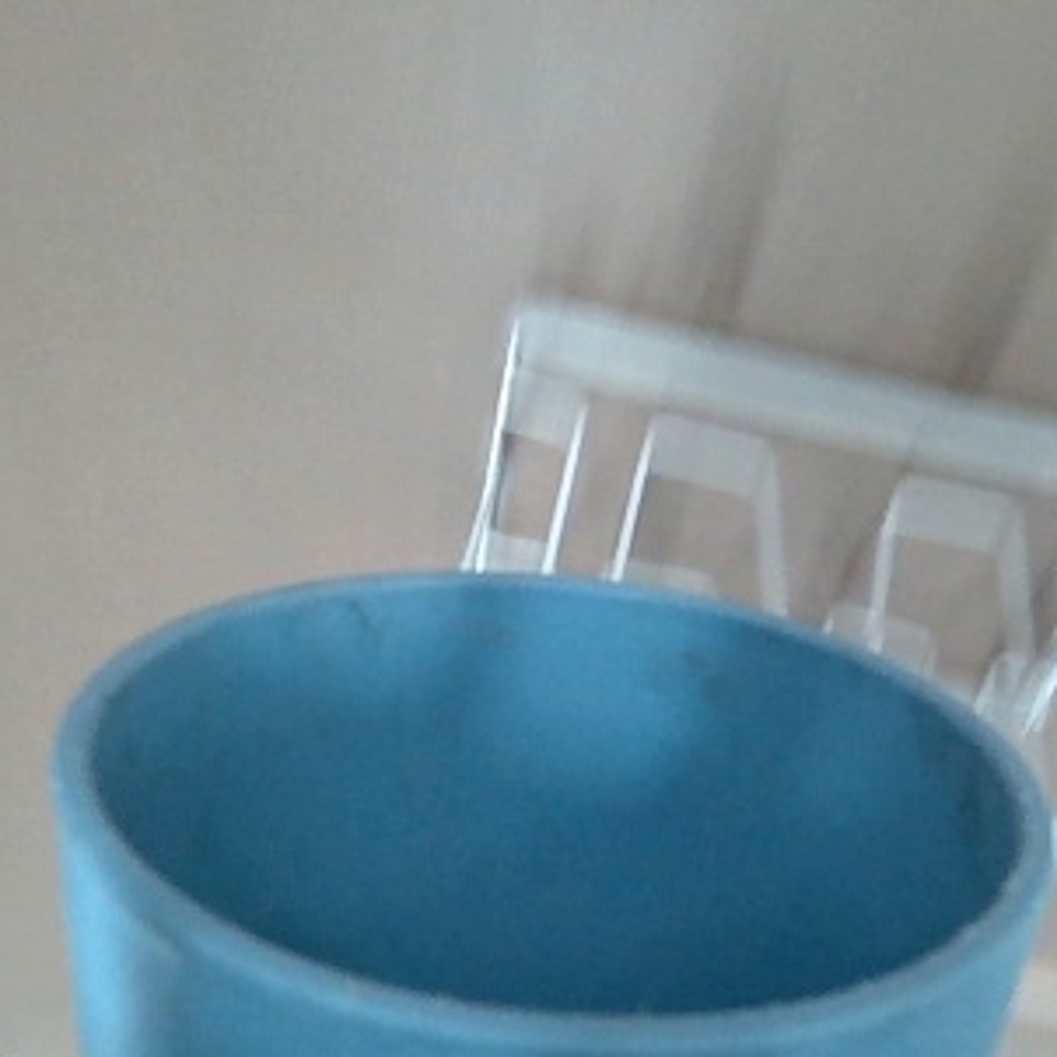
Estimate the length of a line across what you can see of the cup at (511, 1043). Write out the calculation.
Physical span: about 7.3 cm
Endpoints: (85, 1043), (999, 1043)
Span in pixels = 999 - 85 = 914 px
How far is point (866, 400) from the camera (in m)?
0.455
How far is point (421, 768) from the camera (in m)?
0.156
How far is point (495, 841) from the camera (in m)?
0.159
